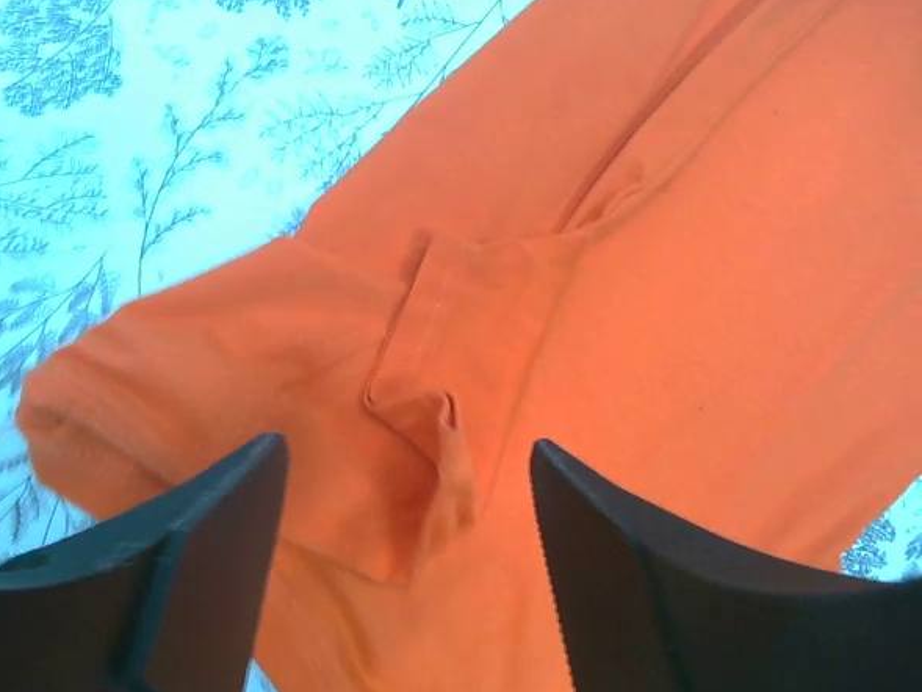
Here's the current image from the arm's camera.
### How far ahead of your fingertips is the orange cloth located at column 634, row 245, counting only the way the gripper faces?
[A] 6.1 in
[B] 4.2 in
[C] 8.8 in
[A]

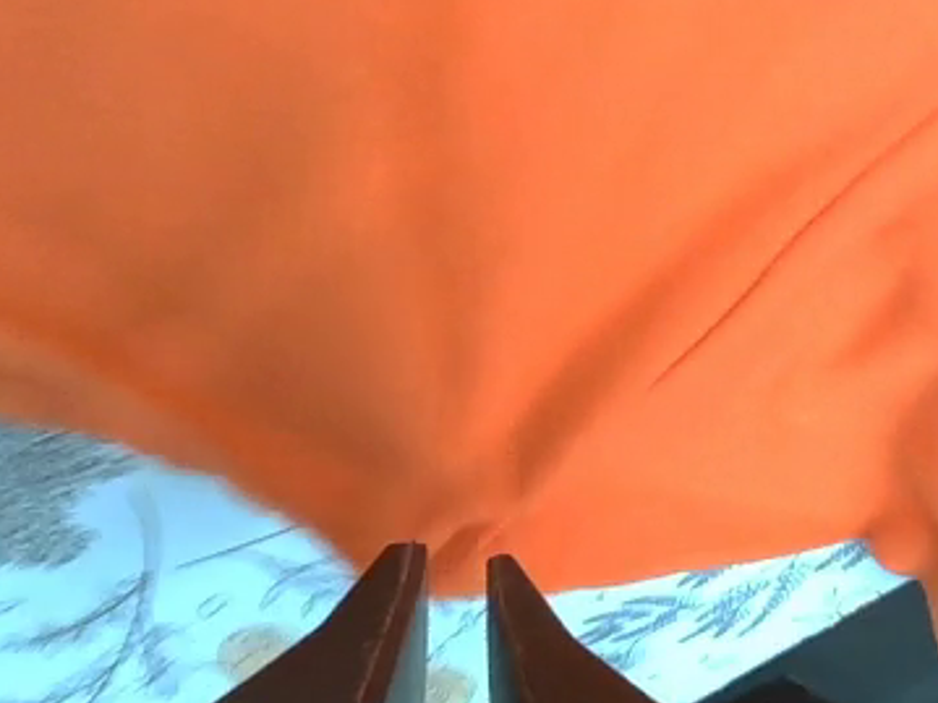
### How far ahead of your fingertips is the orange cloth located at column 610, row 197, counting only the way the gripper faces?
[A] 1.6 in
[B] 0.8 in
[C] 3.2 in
[A]

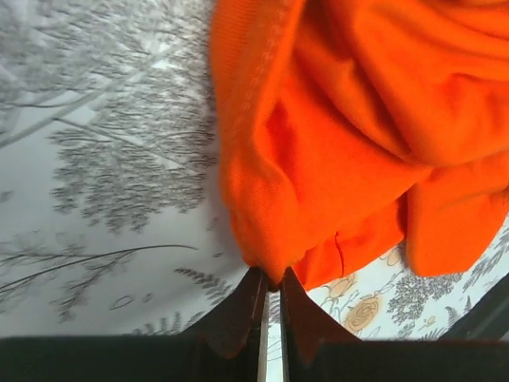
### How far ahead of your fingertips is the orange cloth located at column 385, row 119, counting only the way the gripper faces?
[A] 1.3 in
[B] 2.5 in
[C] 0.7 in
[A]

